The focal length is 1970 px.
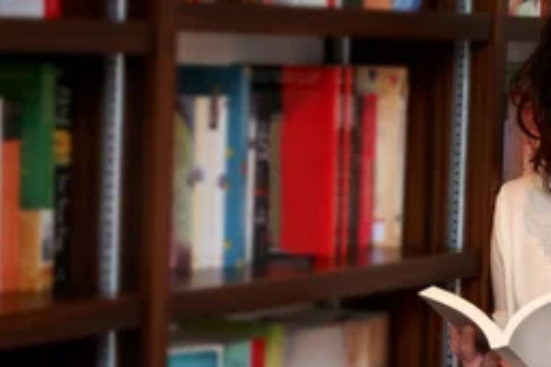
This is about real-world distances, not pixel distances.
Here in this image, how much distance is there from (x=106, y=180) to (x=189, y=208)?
0.80 feet

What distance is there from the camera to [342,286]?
2814 millimetres

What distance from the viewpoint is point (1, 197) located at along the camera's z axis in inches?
95.6

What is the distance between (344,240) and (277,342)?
0.63 ft

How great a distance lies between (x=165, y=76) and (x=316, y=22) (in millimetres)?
358

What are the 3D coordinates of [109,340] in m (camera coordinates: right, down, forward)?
(-0.21, 0.20, 2.50)

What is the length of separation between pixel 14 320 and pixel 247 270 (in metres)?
0.54

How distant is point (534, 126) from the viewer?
263 centimetres

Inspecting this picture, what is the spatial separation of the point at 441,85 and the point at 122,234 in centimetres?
81

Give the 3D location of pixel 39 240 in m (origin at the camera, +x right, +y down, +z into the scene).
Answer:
(-0.29, 0.07, 2.47)

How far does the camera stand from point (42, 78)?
96.6 inches

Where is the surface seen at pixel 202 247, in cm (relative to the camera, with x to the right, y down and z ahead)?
(-10, 9, 273)

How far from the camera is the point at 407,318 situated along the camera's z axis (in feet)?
10.3

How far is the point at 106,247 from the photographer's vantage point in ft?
8.17

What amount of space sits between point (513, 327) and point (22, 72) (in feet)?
2.24

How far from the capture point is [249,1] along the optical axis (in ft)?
8.84

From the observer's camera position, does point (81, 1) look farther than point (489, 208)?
No

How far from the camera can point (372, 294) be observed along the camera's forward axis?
3.15 meters

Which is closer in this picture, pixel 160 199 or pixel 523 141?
pixel 160 199

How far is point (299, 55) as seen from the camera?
3208mm

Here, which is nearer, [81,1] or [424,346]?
[81,1]
